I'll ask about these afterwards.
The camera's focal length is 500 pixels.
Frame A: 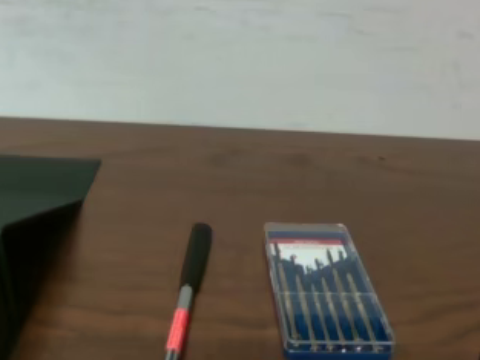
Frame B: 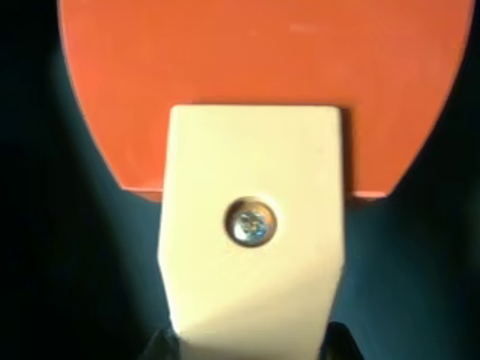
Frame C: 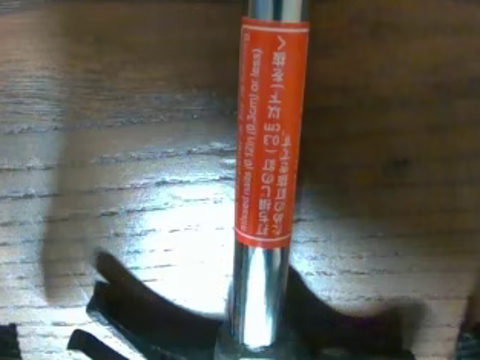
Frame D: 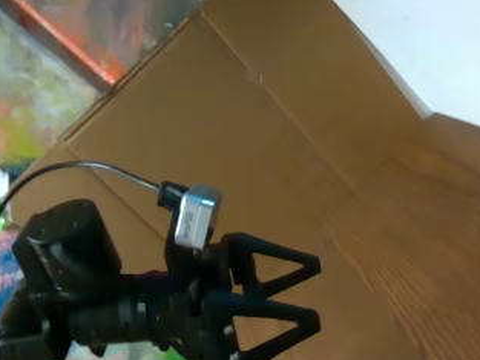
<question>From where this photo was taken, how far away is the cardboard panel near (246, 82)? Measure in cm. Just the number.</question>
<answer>104.0</answer>
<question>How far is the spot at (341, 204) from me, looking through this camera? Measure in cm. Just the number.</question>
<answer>115.8</answer>
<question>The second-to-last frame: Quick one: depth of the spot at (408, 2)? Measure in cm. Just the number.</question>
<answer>7.8</answer>
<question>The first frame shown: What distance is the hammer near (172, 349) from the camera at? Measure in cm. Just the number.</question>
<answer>29.6</answer>
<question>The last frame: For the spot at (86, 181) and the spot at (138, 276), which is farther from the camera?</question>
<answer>spot at (86, 181)</answer>
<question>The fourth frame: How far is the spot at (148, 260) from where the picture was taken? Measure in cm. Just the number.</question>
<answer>113.8</answer>
